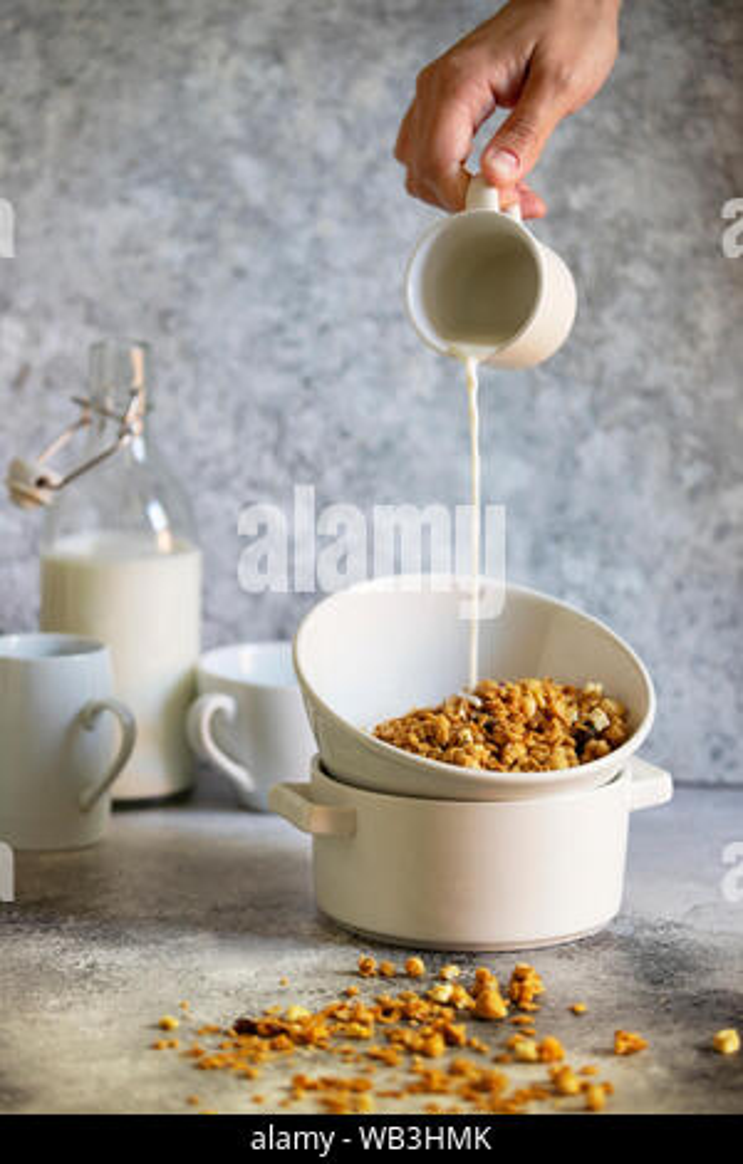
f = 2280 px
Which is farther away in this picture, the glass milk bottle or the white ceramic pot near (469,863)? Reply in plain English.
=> That's the glass milk bottle.
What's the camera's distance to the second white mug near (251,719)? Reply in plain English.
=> It's 115.3 centimetres away.
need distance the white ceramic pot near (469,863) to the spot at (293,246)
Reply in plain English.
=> approx 42.5 centimetres
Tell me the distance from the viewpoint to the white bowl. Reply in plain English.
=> Roughly 108.8 centimetres from the viewpoint.
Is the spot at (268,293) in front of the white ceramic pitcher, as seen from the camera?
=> no
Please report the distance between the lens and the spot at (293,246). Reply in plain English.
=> The spot at (293,246) sits about 123.5 centimetres away.
